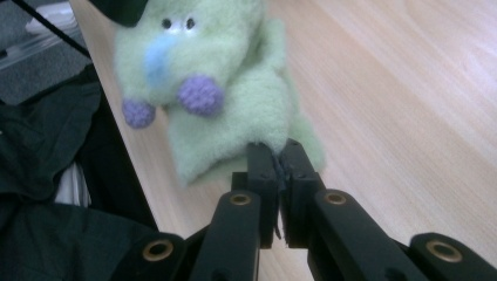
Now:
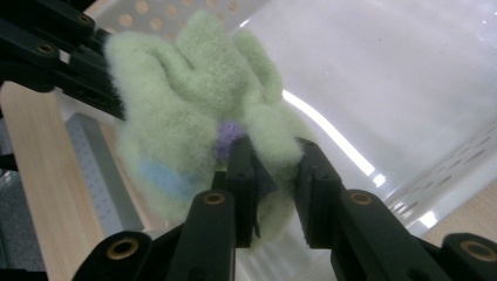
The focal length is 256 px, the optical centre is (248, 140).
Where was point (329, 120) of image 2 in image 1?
out of view
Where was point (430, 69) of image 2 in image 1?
out of view
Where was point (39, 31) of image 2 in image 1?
out of view
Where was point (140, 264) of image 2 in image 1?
on the gripper
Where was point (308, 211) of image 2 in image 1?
on the gripper
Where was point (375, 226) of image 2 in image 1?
on the gripper
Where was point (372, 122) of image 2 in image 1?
out of view
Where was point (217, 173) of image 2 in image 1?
on the gripper
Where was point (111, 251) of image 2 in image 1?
on the gripper
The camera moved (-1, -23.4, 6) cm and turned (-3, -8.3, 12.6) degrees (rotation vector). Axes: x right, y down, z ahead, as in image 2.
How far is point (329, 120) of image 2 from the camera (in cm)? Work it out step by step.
Same point in image 1: out of view, so can't triangulate
Estimated depth: about 18.4 cm
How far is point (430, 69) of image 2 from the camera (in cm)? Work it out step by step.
Same point in image 1: out of view, so can't triangulate
Estimated depth: about 17.4 cm
